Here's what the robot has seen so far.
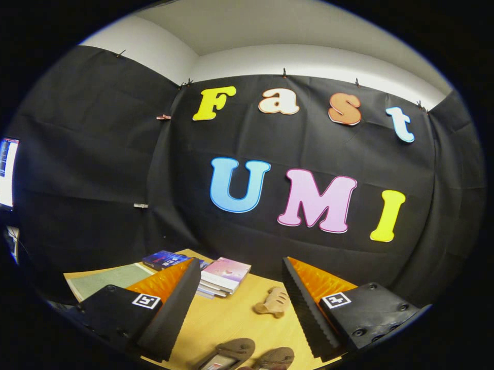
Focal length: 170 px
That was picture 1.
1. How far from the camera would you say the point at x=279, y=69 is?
From the lens, the point at x=279, y=69 is about 101.5 cm away.
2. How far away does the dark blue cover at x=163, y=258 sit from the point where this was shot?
The dark blue cover at x=163, y=258 has a depth from the camera of 64.9 cm.
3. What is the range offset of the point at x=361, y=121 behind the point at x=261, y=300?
Behind the point at x=261, y=300, at a greater camera distance, sits the point at x=361, y=121, by 23.1 cm.
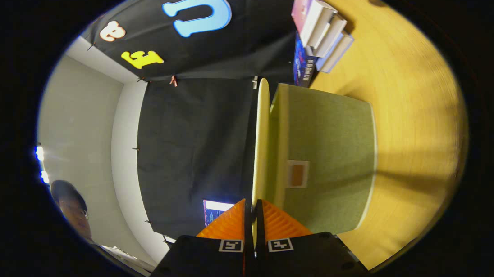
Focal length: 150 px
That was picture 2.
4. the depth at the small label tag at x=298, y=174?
In camera coordinates, the small label tag at x=298, y=174 has a depth of 16.5 cm.
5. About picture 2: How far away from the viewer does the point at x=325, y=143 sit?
Seen from the camera, the point at x=325, y=143 lies at a depth of 17.0 cm.
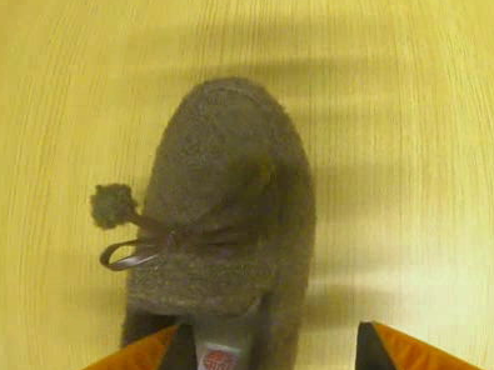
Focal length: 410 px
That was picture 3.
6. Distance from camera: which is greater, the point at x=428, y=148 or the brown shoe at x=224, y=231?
Of the two, the point at x=428, y=148 and the brown shoe at x=224, y=231, the farther is the point at x=428, y=148.
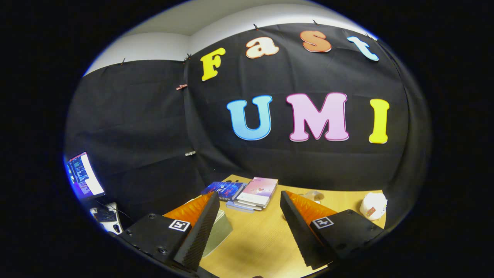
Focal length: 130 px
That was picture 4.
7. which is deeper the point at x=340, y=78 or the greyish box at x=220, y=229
Between the point at x=340, y=78 and the greyish box at x=220, y=229, the object deeper in the scene is the point at x=340, y=78.
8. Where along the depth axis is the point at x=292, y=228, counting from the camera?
The photo places the point at x=292, y=228 at a depth of 9.0 cm.
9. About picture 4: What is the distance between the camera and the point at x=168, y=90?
Relative to the camera, the point at x=168, y=90 sits at a depth of 100.3 cm.
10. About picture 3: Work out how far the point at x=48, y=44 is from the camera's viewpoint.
The point at x=48, y=44 sits 30.6 cm from the camera.
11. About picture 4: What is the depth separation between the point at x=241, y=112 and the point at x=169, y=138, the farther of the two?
The difference in camera distance, the point at x=169, y=138 minus the point at x=241, y=112, is 15.5 cm.
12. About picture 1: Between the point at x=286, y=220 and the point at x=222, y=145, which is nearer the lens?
Of the point at x=222, y=145 and the point at x=286, y=220, the lower depth value goes to the point at x=286, y=220.
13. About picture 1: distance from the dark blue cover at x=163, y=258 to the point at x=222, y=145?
The distance from the dark blue cover at x=163, y=258 to the point at x=222, y=145 is 79.6 cm.
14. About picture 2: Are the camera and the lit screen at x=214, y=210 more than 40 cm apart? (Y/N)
Y
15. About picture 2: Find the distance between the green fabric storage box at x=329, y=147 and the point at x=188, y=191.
Between the green fabric storage box at x=329, y=147 and the point at x=188, y=191, the distance is 124.6 cm.
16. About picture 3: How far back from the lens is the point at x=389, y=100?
The point at x=389, y=100 is at a depth of 24.3 cm.
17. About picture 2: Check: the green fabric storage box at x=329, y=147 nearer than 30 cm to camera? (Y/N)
Y
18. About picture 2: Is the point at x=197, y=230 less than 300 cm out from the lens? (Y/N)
Y
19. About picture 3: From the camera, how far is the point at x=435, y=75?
Judging by eye, the point at x=435, y=75 is 24.0 cm from the camera.
